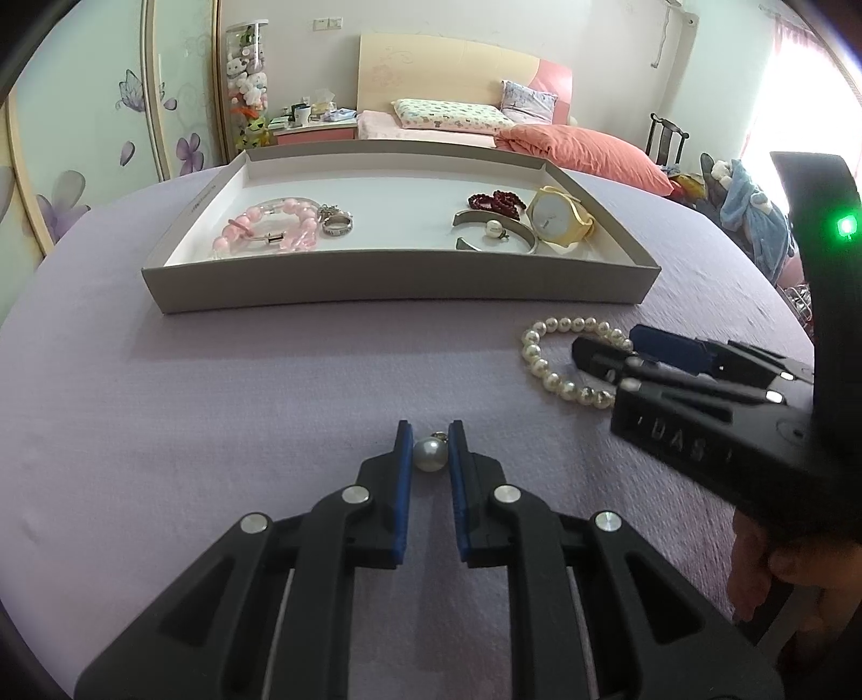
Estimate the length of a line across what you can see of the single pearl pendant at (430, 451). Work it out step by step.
True size ≈ 1.4 cm
Opposite edges: (430, 435), (430, 472)
Size in the image = 472 − 435 = 37 px
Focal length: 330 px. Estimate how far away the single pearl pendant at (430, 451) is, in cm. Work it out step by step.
Depth = focal length × true size ÷ size in the image = 330 × 1.4 ÷ 37 = 12.5 cm
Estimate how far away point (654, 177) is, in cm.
103.9
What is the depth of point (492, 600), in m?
0.091
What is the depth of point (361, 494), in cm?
7.5
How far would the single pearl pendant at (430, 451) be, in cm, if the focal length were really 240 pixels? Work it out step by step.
Depth = focal length × true size ÷ size in the image = 240 × 1.4 ÷ 37 = 9.1 cm
